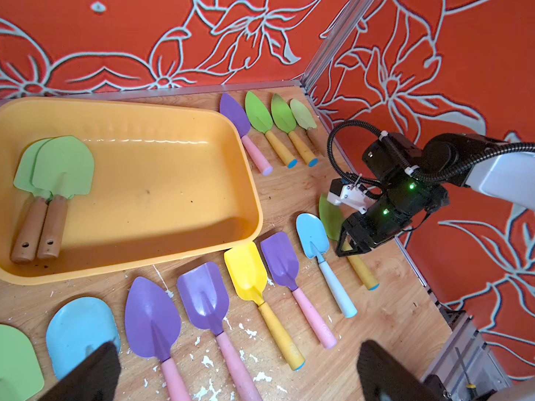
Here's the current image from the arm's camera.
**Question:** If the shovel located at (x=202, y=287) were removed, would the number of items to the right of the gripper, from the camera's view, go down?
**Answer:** no

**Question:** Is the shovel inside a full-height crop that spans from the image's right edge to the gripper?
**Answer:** no

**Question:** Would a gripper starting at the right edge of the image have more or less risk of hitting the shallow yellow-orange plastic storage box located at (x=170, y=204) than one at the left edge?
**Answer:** less

